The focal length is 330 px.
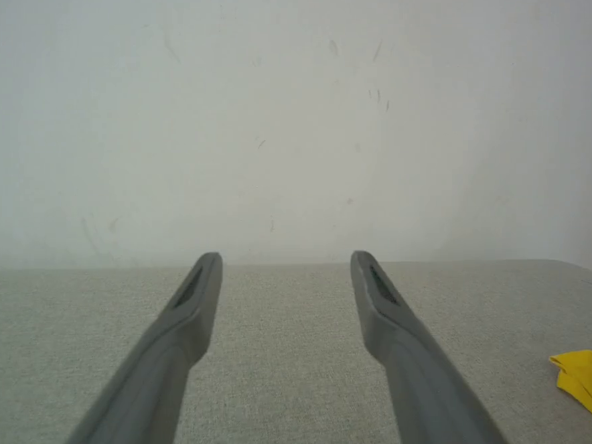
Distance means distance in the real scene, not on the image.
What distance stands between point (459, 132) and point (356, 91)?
20.1cm

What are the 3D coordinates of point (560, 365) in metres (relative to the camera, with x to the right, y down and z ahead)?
(0.227, 0.124, 0.277)

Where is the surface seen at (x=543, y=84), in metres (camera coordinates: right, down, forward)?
(0.414, -0.231, 0.530)

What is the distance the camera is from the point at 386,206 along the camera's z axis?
0.57m

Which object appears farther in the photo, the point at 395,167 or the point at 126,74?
the point at 395,167

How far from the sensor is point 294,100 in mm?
451

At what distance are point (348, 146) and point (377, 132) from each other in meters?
0.05

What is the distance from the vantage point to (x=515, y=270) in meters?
0.48

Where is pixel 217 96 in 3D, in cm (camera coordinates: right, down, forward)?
(-10.1, -16.4, 42.7)

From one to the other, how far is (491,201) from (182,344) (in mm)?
676

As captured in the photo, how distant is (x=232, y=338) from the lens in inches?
10.86

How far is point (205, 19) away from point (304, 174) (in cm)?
23.9

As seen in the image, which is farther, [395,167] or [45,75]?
[395,167]

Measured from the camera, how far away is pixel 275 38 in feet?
1.34

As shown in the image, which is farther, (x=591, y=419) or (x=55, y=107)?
(x=55, y=107)

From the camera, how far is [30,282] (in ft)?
1.09

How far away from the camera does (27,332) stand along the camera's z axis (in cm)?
26.2

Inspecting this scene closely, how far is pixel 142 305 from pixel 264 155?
26.0 centimetres

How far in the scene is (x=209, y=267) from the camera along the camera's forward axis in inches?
3.83

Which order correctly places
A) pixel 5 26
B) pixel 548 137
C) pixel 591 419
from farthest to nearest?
pixel 548 137 > pixel 5 26 > pixel 591 419

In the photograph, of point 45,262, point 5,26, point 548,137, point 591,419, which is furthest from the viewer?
point 548,137

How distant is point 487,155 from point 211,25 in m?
0.49

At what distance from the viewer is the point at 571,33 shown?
1.644 ft
